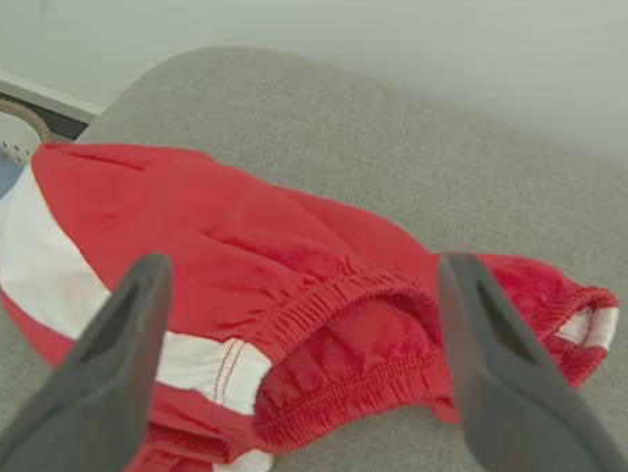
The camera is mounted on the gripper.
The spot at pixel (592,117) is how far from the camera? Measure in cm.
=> The spot at pixel (592,117) appears at a camera distance of 56.4 cm.
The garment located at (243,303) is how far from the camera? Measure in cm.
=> The garment located at (243,303) appears at a camera distance of 23.5 cm.
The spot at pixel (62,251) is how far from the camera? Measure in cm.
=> The spot at pixel (62,251) appears at a camera distance of 27.6 cm.
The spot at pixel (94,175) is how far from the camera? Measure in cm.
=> The spot at pixel (94,175) appears at a camera distance of 29.6 cm.
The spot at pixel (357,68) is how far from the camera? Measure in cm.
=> The spot at pixel (357,68) appears at a camera distance of 59.7 cm.
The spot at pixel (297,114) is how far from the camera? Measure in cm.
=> The spot at pixel (297,114) appears at a camera distance of 40.3 cm.
